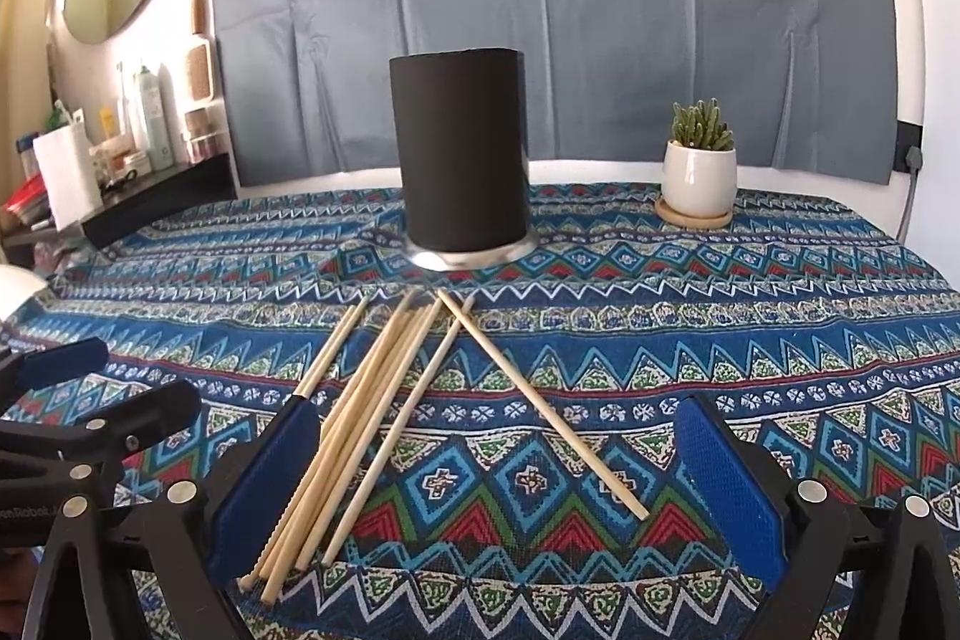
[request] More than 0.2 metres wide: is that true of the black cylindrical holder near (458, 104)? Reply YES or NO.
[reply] NO.
